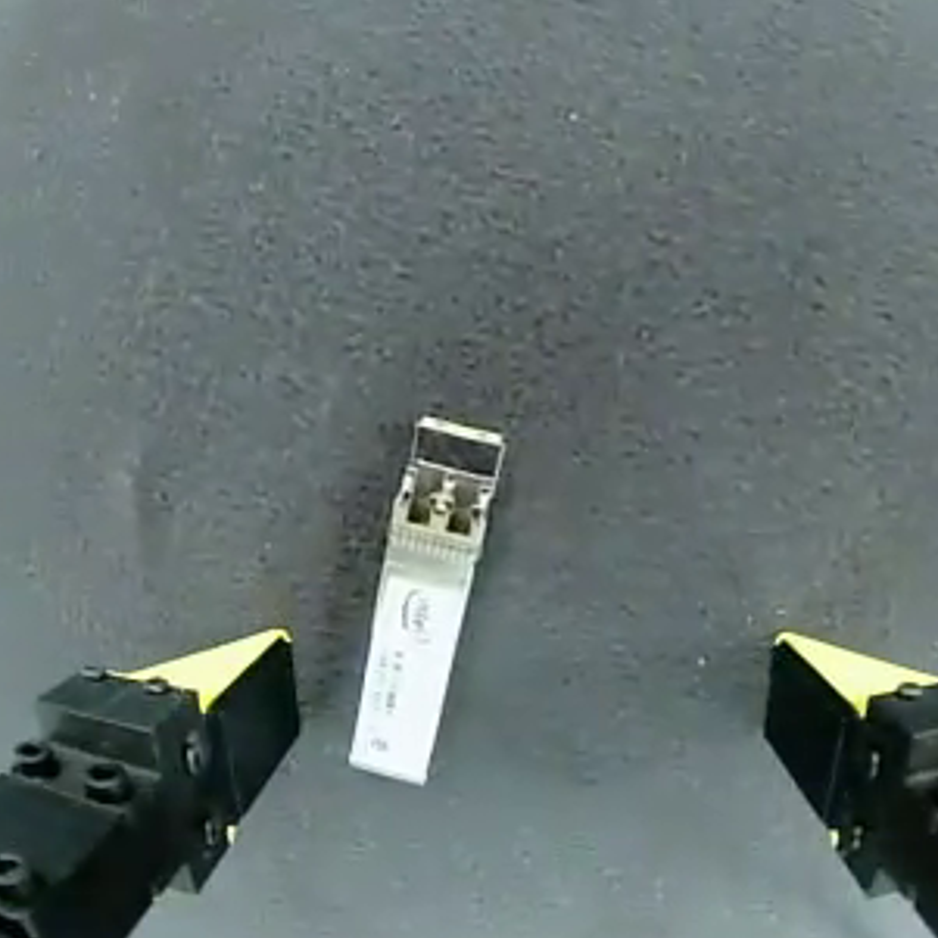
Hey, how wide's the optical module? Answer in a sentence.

I'd say 1.4 centimetres.

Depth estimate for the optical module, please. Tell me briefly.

About 9.6 centimetres from the camera.

